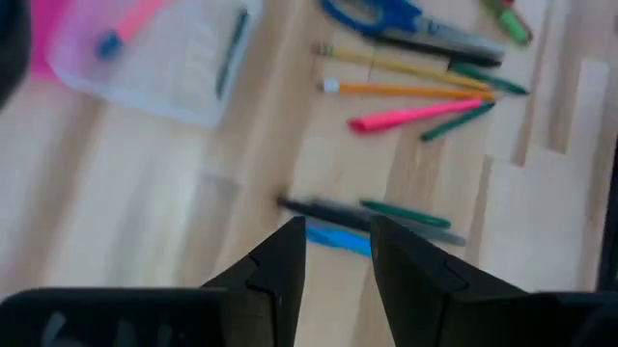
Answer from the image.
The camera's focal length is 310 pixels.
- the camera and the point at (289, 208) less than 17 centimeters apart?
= nope
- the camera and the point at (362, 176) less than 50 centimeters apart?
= yep
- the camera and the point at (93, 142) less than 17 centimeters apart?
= nope
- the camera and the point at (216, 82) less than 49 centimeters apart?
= yep
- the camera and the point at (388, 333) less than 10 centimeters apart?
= nope
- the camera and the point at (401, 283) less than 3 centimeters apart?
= nope
